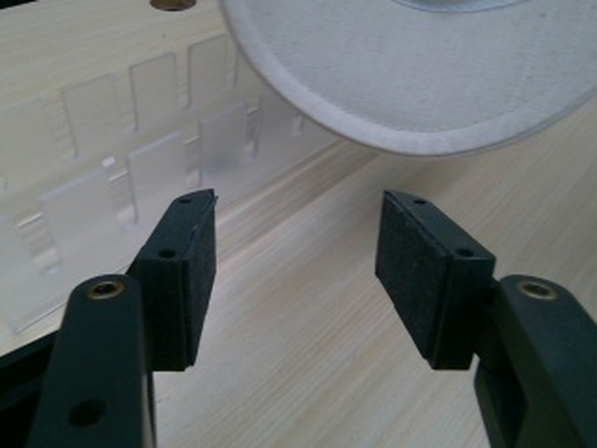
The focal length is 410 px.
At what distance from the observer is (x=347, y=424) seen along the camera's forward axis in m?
0.175

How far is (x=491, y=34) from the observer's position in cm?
17.6

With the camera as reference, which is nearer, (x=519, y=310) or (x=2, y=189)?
(x=519, y=310)

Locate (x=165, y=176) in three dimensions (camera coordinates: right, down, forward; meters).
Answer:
(-0.064, -0.023, 0.190)

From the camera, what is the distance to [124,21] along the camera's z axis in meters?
0.384

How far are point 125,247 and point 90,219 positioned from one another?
1.25 inches

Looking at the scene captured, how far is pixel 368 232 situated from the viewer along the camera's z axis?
0.246m

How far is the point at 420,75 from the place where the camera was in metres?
0.178

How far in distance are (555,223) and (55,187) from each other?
0.997 feet

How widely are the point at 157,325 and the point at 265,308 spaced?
129 mm

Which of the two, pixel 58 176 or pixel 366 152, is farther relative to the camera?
pixel 366 152

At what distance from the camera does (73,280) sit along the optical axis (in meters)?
0.186

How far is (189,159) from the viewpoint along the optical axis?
0.642 feet

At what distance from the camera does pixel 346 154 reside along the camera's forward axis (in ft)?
0.951

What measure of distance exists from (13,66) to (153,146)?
246mm

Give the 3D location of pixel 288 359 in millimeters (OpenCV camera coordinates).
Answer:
(-5, 64, 191)

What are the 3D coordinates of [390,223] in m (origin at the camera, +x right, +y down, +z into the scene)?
(0.023, 0.000, 0.105)

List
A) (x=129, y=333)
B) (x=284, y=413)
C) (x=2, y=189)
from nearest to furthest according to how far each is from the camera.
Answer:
(x=129, y=333) → (x=284, y=413) → (x=2, y=189)

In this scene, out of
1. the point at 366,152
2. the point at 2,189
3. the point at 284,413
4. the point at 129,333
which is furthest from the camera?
the point at 366,152

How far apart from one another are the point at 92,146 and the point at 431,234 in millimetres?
203

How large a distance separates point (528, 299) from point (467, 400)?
13.9 cm

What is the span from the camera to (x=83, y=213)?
0.166 meters

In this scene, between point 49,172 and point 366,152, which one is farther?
point 366,152
